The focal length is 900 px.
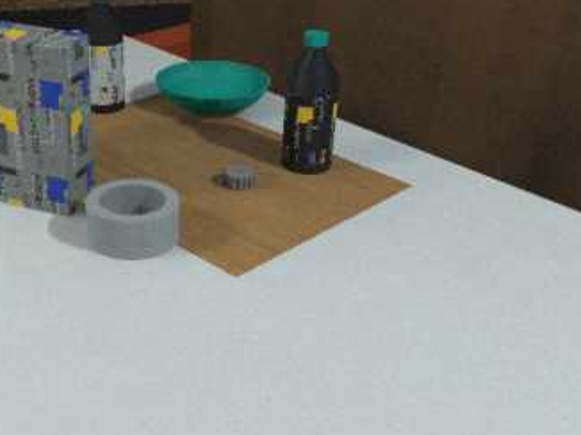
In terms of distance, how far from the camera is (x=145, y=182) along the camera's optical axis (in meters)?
1.04

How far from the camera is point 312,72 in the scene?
1.14 m

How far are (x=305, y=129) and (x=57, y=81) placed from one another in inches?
13.37

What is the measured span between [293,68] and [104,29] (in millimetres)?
314

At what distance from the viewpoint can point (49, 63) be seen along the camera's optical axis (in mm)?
967

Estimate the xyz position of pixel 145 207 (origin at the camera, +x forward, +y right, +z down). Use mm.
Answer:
(1048, -171, -12)

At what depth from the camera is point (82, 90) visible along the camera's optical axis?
1022mm

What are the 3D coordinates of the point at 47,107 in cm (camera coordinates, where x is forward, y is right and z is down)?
(99.3, -27.4, -12.4)

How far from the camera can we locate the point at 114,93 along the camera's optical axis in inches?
52.63

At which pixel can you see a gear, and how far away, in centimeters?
(239, 177), 113.7 centimeters

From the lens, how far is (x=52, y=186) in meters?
1.04

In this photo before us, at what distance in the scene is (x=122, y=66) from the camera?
1333 mm

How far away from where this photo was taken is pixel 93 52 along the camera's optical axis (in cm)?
129.8

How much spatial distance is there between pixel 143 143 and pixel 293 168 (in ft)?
0.73

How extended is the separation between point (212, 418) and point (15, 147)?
0.45 metres

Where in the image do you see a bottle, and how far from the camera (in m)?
[104, 54], 1.300 m
